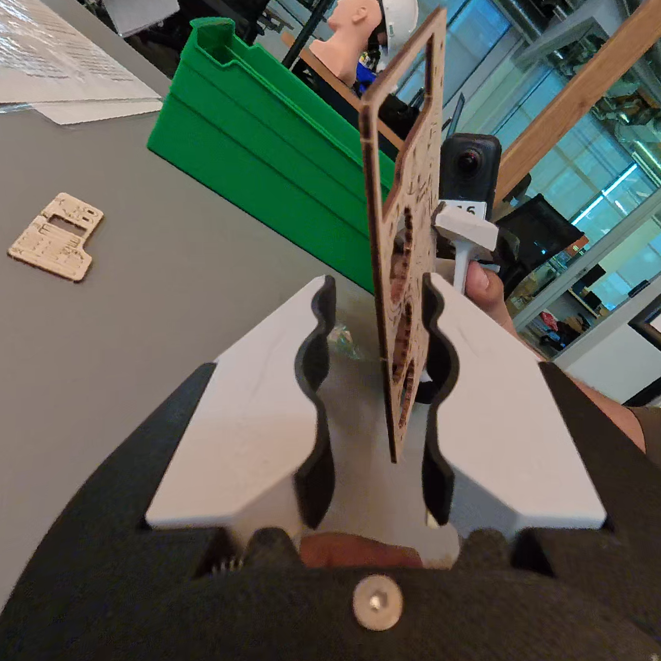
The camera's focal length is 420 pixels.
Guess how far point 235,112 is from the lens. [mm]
338 millimetres
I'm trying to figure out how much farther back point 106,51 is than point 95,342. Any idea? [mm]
257 millimetres
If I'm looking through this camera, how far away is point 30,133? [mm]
279 millimetres
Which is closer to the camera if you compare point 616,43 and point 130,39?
point 616,43
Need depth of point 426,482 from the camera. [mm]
78 millimetres
